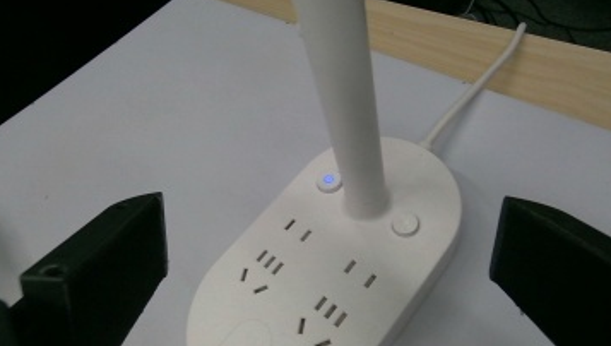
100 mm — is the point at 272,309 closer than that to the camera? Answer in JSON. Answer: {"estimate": false}
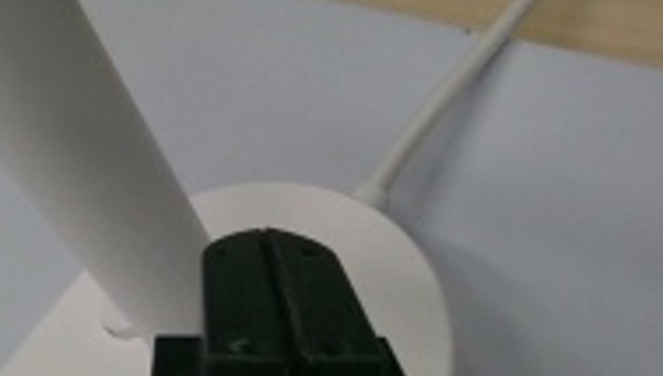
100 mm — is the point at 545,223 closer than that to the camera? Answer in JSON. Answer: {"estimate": false}
